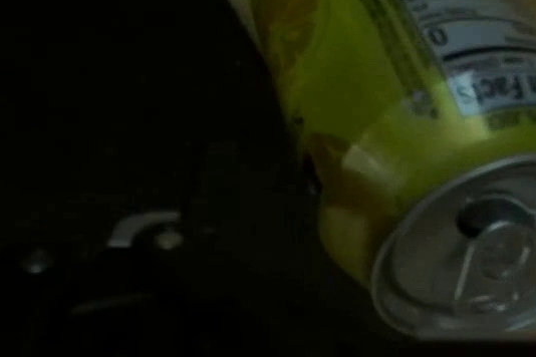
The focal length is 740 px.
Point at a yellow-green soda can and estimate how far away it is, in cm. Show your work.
Location: (404, 52)
Edge pixels: (319, 193), (527, 19)
Size in pixels = sqrt((527 - 319)^2 + (193 - 19)^2) = 271 px
Physical size ≈ 5.6 cm
Distance from the camera = focal length * physical size / size in pixels = 740 * 5.6 / 271 = 15.3 cm
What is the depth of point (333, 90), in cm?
15.5
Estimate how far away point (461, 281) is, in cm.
14.7
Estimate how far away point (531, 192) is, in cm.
13.9
